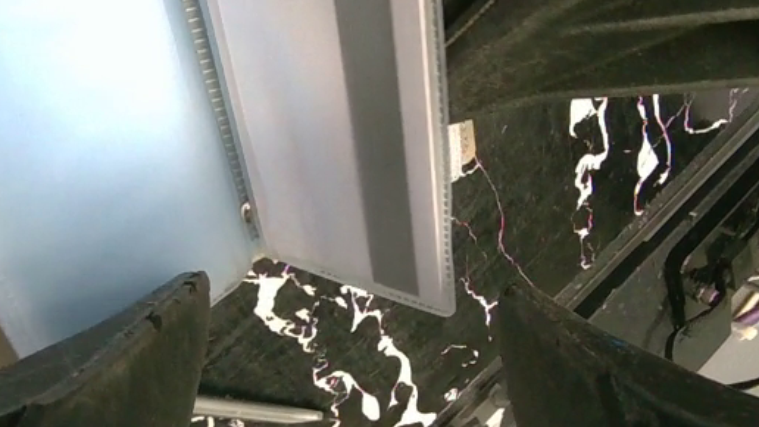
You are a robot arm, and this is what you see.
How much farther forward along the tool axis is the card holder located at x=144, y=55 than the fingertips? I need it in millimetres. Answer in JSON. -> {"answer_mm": 27}
